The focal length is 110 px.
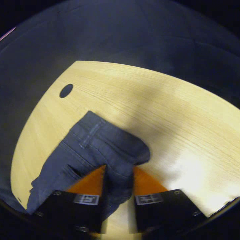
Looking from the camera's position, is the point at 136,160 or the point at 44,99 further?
the point at 44,99

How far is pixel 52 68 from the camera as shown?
284 millimetres

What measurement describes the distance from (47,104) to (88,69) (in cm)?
17.4

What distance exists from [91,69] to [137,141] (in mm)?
248

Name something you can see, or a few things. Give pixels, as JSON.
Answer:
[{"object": "waistband", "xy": [99, 147]}]

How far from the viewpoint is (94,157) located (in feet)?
0.481

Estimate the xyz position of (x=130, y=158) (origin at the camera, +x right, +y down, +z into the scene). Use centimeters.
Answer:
(1.4, 5.6, 13.0)

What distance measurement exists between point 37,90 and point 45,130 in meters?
0.204

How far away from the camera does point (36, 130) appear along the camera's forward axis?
249 mm

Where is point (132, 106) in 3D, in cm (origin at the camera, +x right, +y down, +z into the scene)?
(2.0, -2.5, 16.6)

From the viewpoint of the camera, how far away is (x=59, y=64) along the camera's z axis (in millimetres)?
295

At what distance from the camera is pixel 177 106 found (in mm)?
139

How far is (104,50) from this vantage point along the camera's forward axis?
0.339m

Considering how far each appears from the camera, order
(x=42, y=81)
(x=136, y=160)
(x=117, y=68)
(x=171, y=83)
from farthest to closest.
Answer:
1. (x=42, y=81)
2. (x=117, y=68)
3. (x=171, y=83)
4. (x=136, y=160)

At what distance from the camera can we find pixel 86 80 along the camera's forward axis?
24.0 centimetres

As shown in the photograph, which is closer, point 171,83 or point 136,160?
point 136,160

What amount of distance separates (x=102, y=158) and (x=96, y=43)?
431 mm

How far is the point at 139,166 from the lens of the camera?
127mm
